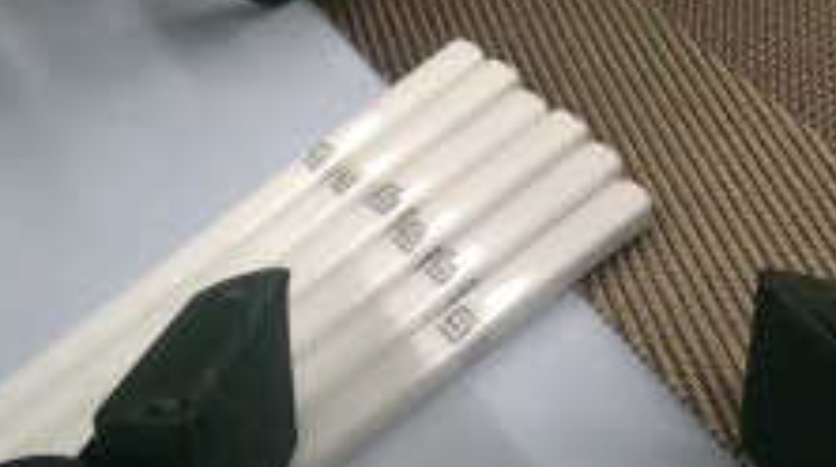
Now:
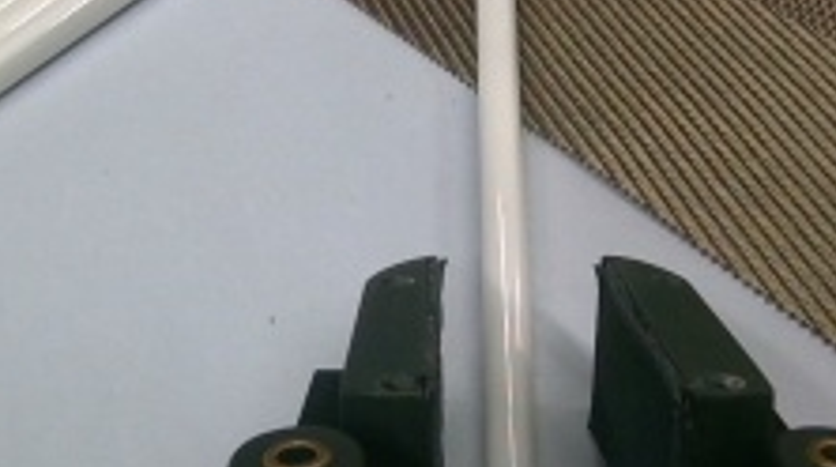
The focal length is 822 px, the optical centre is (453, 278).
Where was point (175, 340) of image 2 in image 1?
out of view
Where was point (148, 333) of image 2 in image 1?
out of view
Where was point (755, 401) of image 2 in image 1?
on the gripper
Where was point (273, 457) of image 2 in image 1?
on the gripper
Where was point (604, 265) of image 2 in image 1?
on the gripper
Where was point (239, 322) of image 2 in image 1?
out of view
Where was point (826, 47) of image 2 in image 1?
out of view
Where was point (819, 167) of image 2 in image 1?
out of view
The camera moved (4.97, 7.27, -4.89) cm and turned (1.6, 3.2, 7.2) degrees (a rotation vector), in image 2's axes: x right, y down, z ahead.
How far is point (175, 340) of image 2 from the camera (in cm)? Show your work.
In image 1: out of view, so can't triangulate
Depth ≈ 12.4 cm
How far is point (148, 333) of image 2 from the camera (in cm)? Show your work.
In image 1: out of view, so can't triangulate
Depth ≈ 12.5 cm
